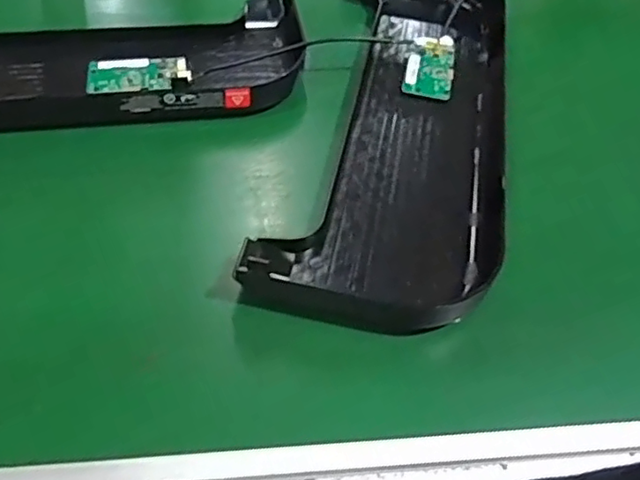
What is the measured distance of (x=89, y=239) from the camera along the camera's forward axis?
1.873ft

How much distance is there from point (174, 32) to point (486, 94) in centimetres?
34.3

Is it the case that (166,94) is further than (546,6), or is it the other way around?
(546,6)

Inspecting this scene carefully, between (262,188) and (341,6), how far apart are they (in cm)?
26.3

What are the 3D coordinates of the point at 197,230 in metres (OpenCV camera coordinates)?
(-0.124, -0.012, 0.621)

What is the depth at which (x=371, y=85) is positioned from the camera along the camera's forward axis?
625 millimetres

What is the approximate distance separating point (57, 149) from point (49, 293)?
0.423 feet

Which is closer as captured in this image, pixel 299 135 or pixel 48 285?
pixel 48 285

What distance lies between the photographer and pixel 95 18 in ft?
2.357

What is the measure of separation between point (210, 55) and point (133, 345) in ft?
1.022

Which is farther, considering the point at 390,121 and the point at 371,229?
the point at 390,121

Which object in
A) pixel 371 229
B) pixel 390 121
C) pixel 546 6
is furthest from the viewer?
pixel 546 6

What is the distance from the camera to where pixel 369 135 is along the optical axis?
588mm

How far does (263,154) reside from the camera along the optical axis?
62.7cm

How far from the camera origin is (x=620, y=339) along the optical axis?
28.32 inches

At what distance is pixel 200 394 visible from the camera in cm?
60.0

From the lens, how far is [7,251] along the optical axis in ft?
1.720

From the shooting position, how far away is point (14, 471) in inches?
15.59

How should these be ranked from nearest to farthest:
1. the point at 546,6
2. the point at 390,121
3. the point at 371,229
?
1. the point at 371,229
2. the point at 390,121
3. the point at 546,6

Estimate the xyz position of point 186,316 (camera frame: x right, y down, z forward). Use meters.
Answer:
(-0.130, 0.071, 0.612)

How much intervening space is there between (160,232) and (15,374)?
174 mm

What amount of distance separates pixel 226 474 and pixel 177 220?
278 millimetres

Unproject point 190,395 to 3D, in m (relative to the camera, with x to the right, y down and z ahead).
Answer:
(-0.121, 0.141, 0.596)
